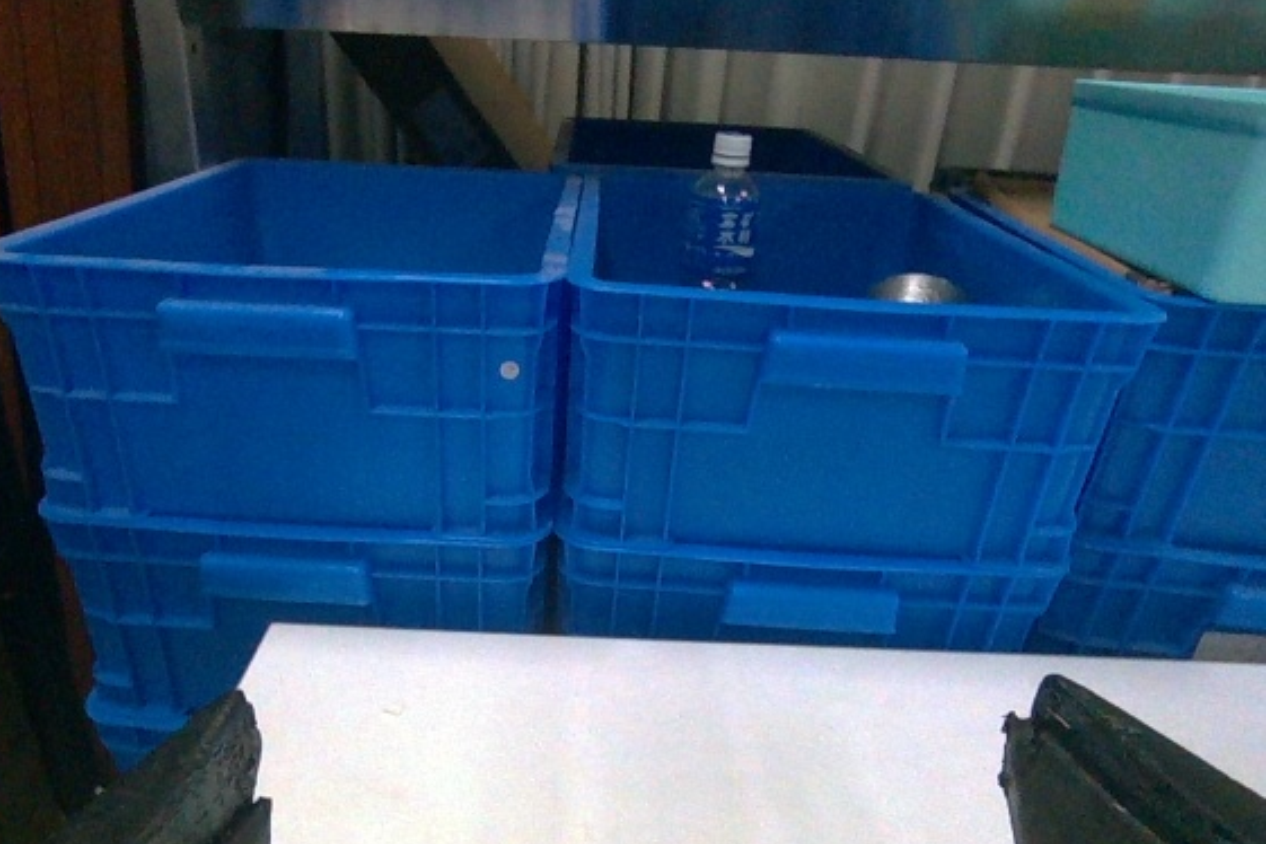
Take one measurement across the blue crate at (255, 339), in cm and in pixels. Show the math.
Actual size ~ 29.4 cm
Edge pixels: (10, 326), (555, 356)
Apparent size = sqrt((555 - 10)**2 + (356 - 326)**2) = 546 px
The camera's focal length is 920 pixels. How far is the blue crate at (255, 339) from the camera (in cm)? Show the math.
Depth = focal length * actual size / apparent size = 920 * 29.4 / 546 = 49.5 cm
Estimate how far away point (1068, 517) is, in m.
0.537
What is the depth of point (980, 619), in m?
0.566
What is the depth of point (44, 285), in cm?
47.2
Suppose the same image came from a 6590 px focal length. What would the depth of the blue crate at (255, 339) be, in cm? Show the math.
Depth = focal length * actual size / apparent size = 6590 * 29.4 / 546 = 354.8 cm
